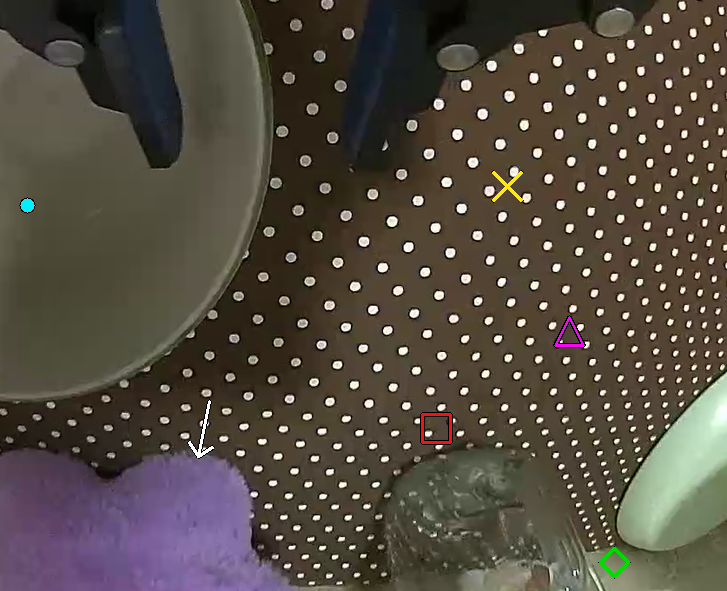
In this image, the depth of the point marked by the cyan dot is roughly 0.13 metres.
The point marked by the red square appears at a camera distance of 0.23 metres.
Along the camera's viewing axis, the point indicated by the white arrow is 0.21 metres out.
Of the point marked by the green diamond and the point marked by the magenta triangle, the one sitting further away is the point marked by the green diamond.
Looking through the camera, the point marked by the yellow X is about 0.18 metres away.
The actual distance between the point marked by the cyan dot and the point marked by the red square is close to 0.18 metres.
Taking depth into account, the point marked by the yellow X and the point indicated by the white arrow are 0.16 metres apart.
